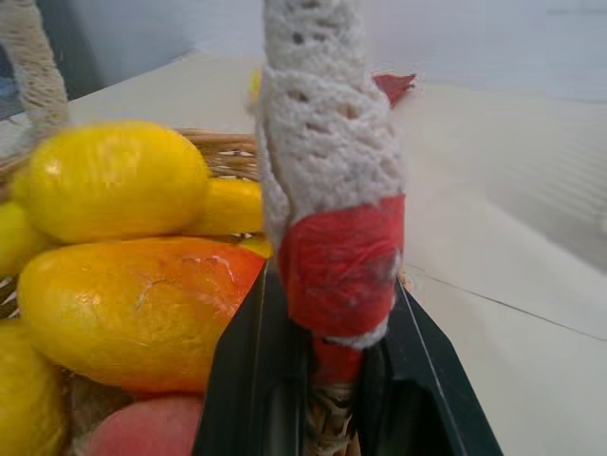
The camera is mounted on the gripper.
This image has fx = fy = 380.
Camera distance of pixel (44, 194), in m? Estimated at 0.135m.
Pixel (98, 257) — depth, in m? Estimated at 0.130m.
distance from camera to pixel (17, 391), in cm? Roughly 12.9cm from the viewpoint.
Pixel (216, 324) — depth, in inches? Maybe 4.4in.
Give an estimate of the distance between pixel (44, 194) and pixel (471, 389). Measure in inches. Around 5.8in, point to point.
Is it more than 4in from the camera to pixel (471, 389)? No.
